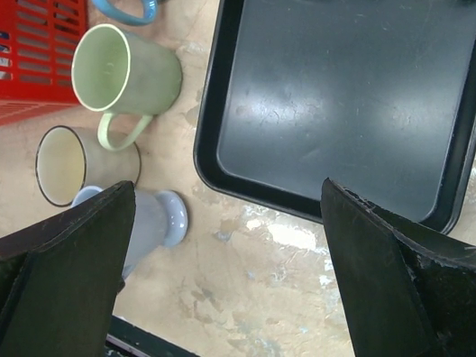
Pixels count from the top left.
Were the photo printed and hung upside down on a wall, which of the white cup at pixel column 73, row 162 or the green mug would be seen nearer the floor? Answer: the green mug
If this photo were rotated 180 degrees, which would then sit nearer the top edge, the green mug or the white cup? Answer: the white cup
